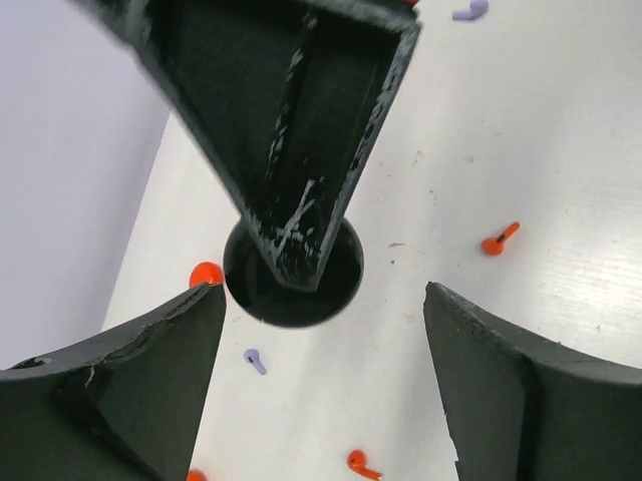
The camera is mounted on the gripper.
Distance of the spot at pixel (616,223) from the lens? Use cm. Leave out the unit.
27.2
What depth would a depth sensor at the camera report for the spot at pixel (421,219)? Use cm. Leave out the unit.
35.6
how far between the spot at pixel (377,222) and the spot at pixel (89,152)
Use cm. Leave out the unit.
47.3
Can you tell how far the spot at pixel (89,152) is from the camera? Use cm. Leave out the unit.
59.2
The spot at pixel (77,288) — depth? Use cm. Leave out the unit.
61.3
Any idea how far the spot at pixel (399,333) is from the spot at pixel (77,288)? Use cm. Leave out the unit.
52.6
